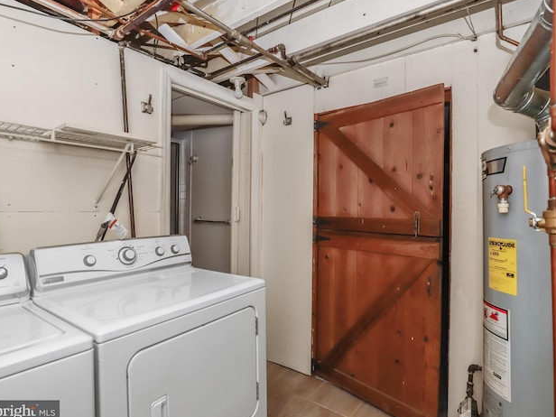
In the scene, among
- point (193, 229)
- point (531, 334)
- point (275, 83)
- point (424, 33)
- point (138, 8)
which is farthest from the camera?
point (193, 229)

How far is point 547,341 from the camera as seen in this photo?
1271mm

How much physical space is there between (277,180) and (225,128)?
1.13 m

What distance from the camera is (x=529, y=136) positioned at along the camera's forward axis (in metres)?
1.71

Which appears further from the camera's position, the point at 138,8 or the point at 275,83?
the point at 275,83

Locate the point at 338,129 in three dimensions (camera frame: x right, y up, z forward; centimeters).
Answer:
(45, 58, 233)

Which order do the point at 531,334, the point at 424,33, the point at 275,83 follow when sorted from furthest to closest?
the point at 275,83 > the point at 424,33 > the point at 531,334

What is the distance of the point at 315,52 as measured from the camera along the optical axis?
1.99 m

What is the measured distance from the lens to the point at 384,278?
2.12m

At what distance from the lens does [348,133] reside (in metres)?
2.28

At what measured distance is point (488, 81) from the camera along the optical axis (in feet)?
5.96

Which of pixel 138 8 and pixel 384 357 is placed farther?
pixel 384 357

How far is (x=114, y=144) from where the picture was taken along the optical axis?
178 centimetres

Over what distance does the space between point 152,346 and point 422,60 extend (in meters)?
2.18

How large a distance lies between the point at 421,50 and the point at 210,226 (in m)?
2.62

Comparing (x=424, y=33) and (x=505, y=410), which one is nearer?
(x=505, y=410)

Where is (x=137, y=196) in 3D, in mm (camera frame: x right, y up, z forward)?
(-880, 76, 1989)

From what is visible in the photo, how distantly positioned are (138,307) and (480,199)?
1.87 m

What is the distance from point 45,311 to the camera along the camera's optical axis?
1121 mm

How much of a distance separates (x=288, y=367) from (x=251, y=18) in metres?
2.58

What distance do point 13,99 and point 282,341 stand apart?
7.99 ft

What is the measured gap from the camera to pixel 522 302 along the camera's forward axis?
1.33m

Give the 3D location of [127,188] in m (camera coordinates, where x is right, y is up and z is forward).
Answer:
(-0.91, 0.12, 1.92)
